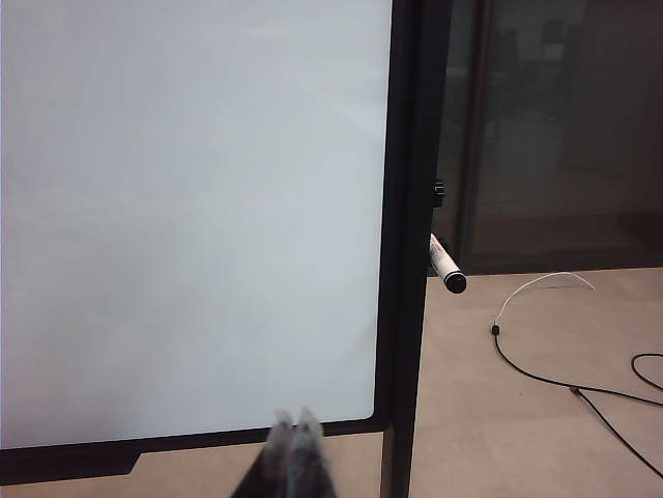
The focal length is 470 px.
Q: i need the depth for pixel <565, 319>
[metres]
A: 1.907 m
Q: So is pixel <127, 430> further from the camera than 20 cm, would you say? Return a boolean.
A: true
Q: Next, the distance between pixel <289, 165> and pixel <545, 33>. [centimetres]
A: 197.5 cm
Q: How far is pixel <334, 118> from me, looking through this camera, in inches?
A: 13.4 in
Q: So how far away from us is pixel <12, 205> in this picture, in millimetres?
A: 344 mm
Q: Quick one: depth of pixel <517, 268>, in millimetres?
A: 2319 mm
